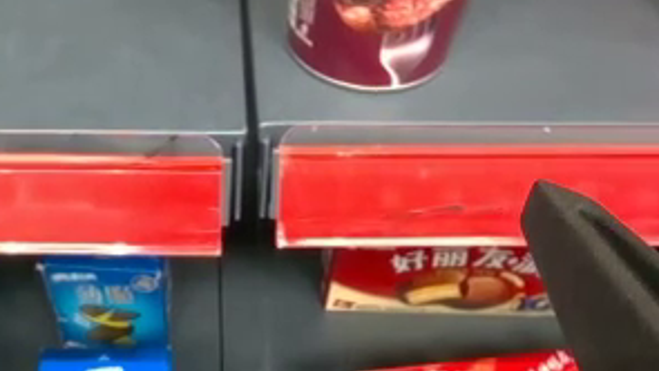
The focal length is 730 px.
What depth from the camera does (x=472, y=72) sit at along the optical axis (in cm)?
31.4

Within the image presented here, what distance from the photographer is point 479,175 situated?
0.29m

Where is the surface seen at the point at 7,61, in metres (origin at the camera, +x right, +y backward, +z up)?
(-0.137, -0.299, 0.054)

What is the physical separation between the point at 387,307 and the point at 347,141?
347mm

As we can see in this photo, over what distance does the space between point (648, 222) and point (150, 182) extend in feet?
0.62

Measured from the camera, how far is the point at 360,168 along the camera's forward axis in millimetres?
293

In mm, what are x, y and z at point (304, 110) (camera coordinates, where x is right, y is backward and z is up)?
(-11, -303, 30)

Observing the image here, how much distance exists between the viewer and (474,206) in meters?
0.30

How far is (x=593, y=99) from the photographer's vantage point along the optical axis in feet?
1.00

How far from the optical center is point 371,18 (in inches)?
11.08

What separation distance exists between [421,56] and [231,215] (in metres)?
0.10

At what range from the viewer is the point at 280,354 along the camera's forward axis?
1.915 feet

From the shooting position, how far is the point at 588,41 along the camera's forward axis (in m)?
0.33

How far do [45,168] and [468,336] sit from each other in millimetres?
426

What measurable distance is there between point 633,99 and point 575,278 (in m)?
0.21

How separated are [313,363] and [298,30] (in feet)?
1.10

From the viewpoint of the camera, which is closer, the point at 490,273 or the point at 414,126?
the point at 414,126

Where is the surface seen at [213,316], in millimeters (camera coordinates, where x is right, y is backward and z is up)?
(-96, -597, -108)

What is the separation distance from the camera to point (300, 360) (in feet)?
1.91

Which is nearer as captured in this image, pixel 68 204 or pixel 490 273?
pixel 68 204

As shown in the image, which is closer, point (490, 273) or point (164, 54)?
point (164, 54)
